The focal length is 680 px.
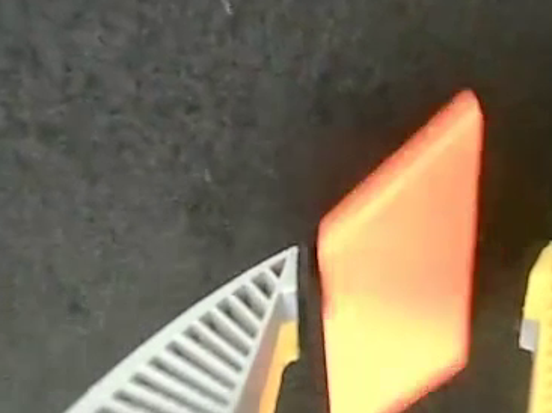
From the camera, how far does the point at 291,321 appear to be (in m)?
0.11

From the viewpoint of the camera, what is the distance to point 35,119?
112 millimetres

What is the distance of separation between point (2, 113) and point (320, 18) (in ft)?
0.17

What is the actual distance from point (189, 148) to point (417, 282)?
4.5 cm

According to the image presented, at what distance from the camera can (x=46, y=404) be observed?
145mm

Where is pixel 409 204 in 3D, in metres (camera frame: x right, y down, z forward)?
(0.021, 0.000, 0.108)

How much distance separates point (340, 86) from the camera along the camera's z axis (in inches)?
4.13

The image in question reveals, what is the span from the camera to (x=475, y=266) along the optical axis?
0.398 feet

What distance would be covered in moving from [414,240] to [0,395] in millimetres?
89

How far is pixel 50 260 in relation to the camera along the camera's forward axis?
126mm

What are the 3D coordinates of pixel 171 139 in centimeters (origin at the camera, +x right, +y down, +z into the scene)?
(-1.7, -1.1, 11.2)

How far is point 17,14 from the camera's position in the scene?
0.10 meters

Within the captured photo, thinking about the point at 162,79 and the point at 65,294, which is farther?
the point at 65,294

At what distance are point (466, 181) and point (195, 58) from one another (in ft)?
0.15

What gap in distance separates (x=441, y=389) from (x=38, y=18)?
0.10 m

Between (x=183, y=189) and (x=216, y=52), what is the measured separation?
0.03 metres

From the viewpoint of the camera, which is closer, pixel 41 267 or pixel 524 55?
pixel 524 55

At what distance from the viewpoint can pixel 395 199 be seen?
0.11 metres

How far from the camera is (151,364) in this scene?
0.10 m

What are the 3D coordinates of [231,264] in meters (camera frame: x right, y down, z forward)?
(-0.008, 0.010, 0.124)

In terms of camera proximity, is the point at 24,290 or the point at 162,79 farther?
the point at 24,290
